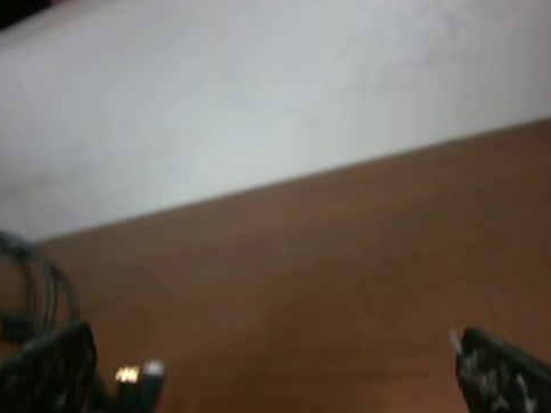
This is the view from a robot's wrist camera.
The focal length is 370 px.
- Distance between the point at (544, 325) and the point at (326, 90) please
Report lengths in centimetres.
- Close to 43.2 centimetres.
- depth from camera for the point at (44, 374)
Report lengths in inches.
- Its depth is about 2.9 inches.
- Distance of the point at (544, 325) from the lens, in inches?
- The camera is 11.8 inches from the point at (544, 325).
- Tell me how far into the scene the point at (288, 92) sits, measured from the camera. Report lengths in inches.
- I'd say 23.8 inches.
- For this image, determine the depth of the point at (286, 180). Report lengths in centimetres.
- Somewhere near 68.6 centimetres.
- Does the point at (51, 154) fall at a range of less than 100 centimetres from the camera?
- yes
